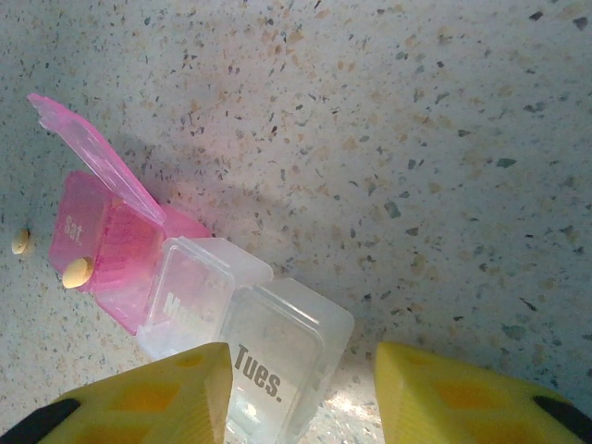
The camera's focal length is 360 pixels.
The direction the loose pill must move sideways to be horizontally centred in the image is right.
Relative to the loose pill, the pill box at x=232, y=315 is on the right in the image.
Sliding the pill box at x=232, y=315 over to the loose pill would move it in the image in this vertical direction: up.
Compared with the pill box at x=232, y=315, the loose pill is, in distance from the camera, farther.
